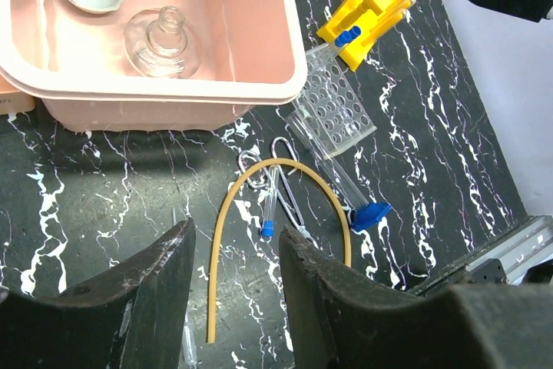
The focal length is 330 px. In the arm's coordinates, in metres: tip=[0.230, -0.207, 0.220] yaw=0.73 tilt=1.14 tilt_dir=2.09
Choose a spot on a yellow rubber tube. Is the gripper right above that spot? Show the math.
Yellow rubber tube: pixel (271, 161)
Where the gripper would land: (155, 247)
Gap right in the image ~ 0.127 m
Gap up in the image ~ 0.102 m
Image right, in the arm's axes = (cos(yaw), sin(yaw)) = (cos(0.73), sin(0.73)) = (0.745, 0.667)
Image up, in the arm's axes = (-sin(yaw), cos(yaw)) = (-0.667, 0.745)
Move = gap right * image right + gap up * image up = 0.127 * (0.745, 0.667) + 0.102 * (-0.667, 0.745) = (0.027, 0.161) m
Goal = tip + move = (0.230, -0.207) + (0.027, 0.161) = (0.257, -0.046) m
Length of the move = sqrt(0.027**2 + 0.161**2) = 0.163 m
Lined up (within 0.02 m)? 0.163 >= 0.02, so no
